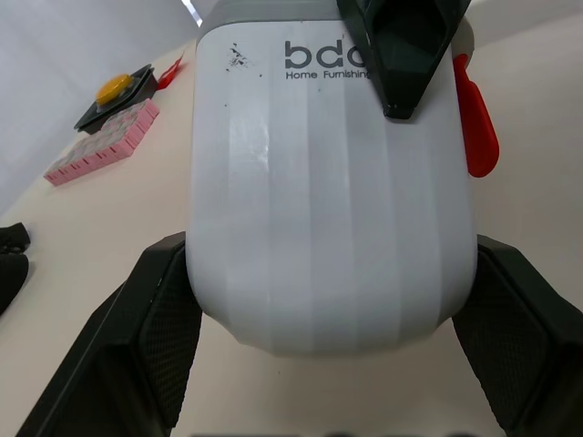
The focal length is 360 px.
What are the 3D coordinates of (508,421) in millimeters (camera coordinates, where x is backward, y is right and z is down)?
(-67, 41, 39)

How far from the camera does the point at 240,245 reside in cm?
6.9

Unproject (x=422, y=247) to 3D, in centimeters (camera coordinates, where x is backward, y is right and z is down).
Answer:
(-6.7, 2.4, 0.5)

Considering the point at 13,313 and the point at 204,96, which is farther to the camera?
the point at 13,313

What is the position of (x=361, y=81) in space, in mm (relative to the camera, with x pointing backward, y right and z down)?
(-74, 14, -28)

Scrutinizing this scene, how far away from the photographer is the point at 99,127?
0.57m

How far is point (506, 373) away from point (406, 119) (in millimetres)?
53

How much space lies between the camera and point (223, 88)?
0.08 meters

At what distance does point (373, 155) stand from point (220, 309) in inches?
1.68

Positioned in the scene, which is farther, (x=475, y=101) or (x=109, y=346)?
(x=475, y=101)

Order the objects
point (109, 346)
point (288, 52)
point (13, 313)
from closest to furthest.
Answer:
1. point (109, 346)
2. point (288, 52)
3. point (13, 313)

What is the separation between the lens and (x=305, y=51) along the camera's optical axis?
0.256ft

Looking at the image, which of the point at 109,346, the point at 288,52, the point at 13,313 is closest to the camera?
the point at 109,346

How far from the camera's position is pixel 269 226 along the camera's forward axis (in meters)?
0.07

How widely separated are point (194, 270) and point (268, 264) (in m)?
0.02

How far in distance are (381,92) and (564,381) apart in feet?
0.20

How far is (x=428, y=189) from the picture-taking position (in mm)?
70

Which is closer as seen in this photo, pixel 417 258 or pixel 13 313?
pixel 417 258

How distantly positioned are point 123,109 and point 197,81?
560 millimetres

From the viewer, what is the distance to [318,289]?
65 mm

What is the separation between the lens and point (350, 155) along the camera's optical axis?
70 mm

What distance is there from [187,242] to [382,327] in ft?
0.14

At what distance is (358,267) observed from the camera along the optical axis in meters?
0.07
